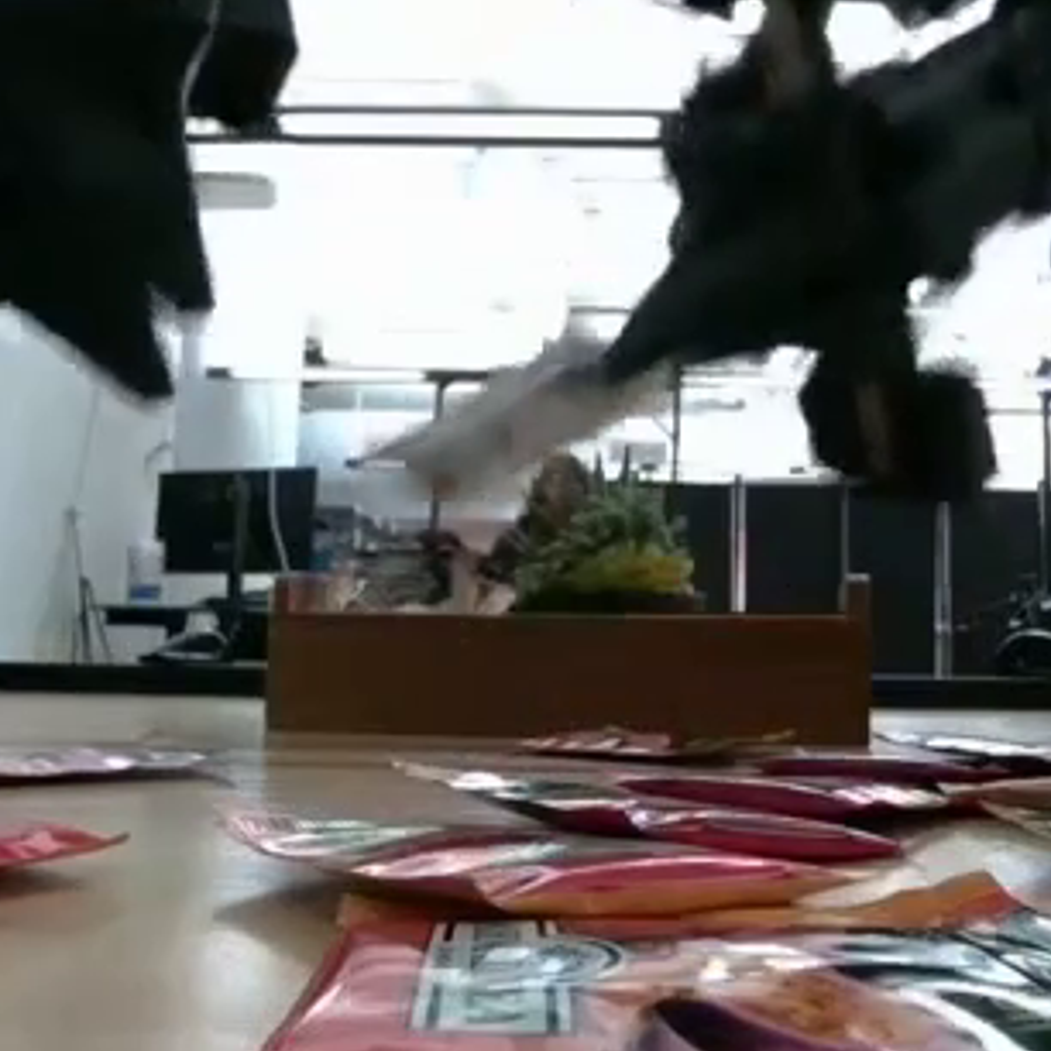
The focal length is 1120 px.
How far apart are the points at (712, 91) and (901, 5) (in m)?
0.067
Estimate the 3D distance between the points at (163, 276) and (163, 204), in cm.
1.8
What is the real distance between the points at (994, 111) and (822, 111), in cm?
5.7
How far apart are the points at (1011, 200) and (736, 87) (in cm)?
9.1
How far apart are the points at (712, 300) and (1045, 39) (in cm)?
13.3
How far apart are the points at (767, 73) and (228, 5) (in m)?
0.158
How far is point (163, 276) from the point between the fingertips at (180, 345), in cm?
2.8
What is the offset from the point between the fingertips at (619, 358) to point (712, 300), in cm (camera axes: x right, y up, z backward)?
2.4, 1.4, 0.6
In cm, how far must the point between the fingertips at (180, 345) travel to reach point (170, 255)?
3.0
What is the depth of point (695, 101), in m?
0.365
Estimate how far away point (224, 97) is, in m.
0.359
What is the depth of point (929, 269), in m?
0.320
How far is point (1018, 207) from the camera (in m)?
0.336
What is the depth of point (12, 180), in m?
0.325
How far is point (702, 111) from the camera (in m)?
0.361
